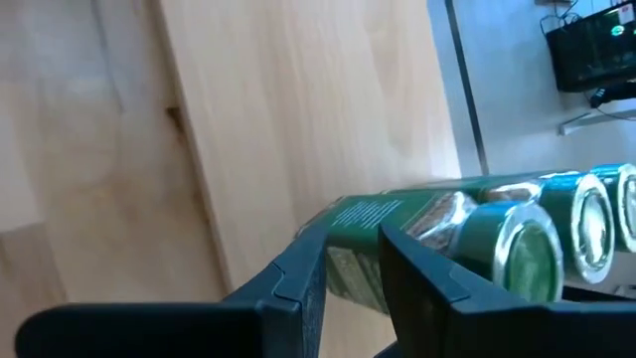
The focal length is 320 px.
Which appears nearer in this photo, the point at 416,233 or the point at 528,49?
the point at 416,233

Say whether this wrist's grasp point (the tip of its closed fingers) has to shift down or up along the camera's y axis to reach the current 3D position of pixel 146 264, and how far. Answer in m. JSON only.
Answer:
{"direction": "down", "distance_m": 0.026}

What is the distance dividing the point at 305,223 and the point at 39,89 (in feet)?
0.477

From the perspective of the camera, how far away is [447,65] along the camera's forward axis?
5.574 ft

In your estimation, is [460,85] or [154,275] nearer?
[154,275]

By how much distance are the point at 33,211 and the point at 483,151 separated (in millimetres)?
1997

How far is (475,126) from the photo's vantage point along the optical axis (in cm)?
180.8

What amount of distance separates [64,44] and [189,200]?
99 millimetres

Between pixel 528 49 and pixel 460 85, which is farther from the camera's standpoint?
pixel 528 49

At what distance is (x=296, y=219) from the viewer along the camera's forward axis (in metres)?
0.175

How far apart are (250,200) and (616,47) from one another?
292.4 centimetres

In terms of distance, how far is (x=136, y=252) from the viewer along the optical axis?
0.561 ft

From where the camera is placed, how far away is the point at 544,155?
7.462 ft

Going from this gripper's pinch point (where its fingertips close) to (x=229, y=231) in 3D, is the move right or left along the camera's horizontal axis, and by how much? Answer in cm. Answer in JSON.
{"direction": "left", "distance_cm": 5.6}

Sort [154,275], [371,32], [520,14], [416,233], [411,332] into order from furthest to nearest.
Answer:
1. [520,14]
2. [371,32]
3. [154,275]
4. [416,233]
5. [411,332]

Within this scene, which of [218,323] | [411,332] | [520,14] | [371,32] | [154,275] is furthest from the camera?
[520,14]

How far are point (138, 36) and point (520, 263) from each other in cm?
21.3

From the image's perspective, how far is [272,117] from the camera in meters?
0.171

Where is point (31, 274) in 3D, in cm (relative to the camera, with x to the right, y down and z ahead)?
(-13.5, 4.3, 14.8)

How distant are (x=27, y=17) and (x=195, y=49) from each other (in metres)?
0.082

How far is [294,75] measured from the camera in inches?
7.08

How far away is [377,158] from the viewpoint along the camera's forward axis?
8.26 inches

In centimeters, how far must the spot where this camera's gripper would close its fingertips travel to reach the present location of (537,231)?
6.6

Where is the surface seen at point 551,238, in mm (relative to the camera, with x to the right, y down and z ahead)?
(83, 21, 117)

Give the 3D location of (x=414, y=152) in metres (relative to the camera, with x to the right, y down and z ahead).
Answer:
(0.065, -0.020, 0.230)

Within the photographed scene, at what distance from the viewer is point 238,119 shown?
0.161 metres

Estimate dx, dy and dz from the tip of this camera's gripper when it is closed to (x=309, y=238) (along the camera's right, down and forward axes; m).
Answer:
(-0.015, -0.002, -0.017)
